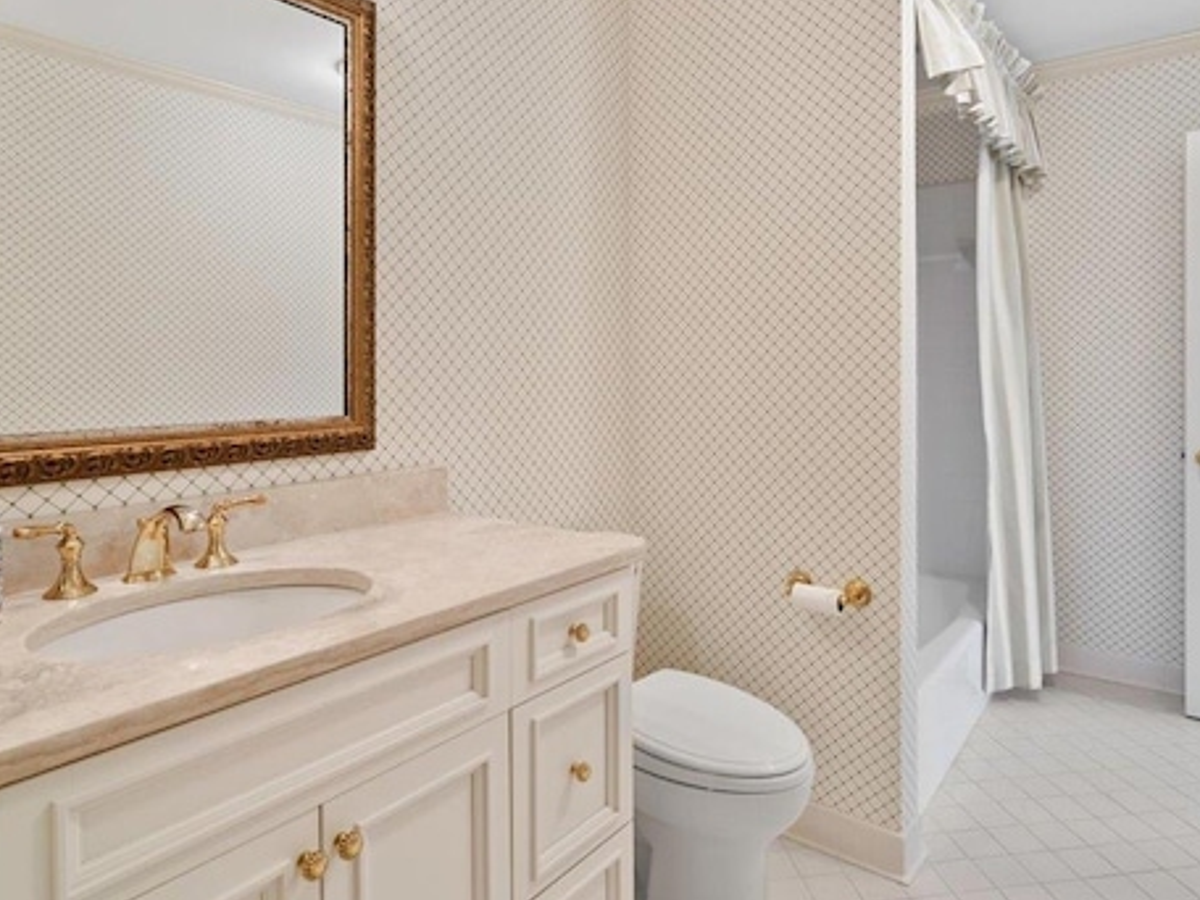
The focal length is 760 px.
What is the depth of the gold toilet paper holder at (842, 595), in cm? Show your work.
Endpoints: (784, 585), (873, 597)
Real size ≈ 21.8 cm
Size in pixels = √((873 − 784)² + (597 − 585)²) = 90 px
Distance = focal length × real size ÷ size in pixels = 760 × 21.8 ÷ 90 = 184.1 cm
